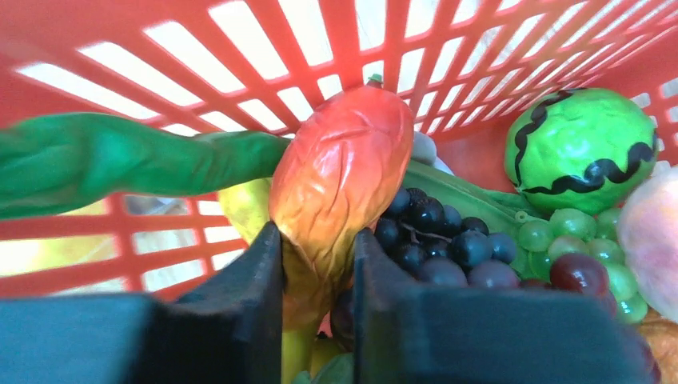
Depth estimate for the point at (553,103), please. 20.2 centimetres
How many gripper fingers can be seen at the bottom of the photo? Two fingers.
Depth estimate for the point at (118,189), please. 9.1 centimetres
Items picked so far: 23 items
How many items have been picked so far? So far, 23 items have been picked.
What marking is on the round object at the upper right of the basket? It has dark wavy stripes.
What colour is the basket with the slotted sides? The basket is red.
